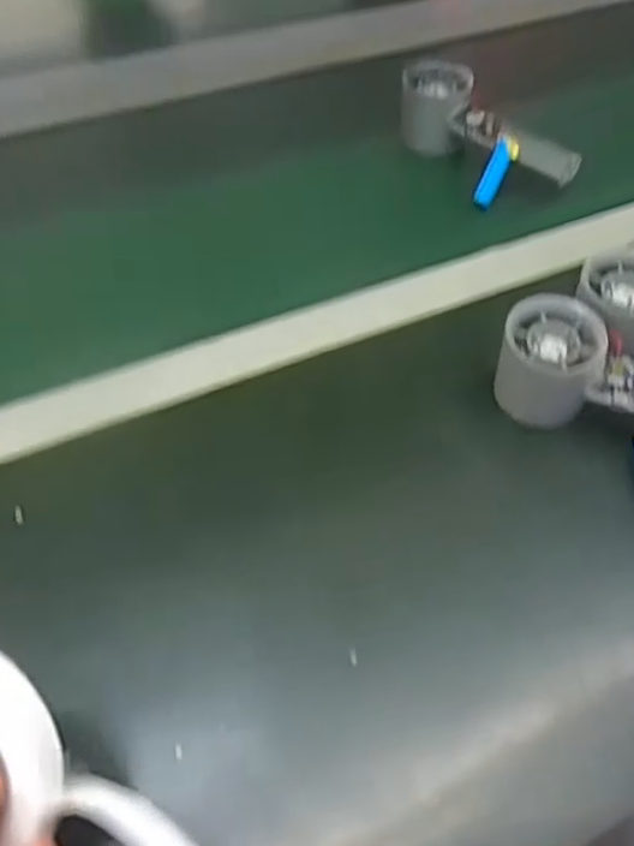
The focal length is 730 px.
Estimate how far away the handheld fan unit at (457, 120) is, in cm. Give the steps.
Opposite edges: (407, 64), (562, 187)
Real span ≈ 15.6 cm
Apparent span = sqrt((562 - 407)^2 + (187 - 64)^2) = 198 px
Depth = focal length * real span / apparent span = 730 * 15.6 / 198 = 57.5 cm
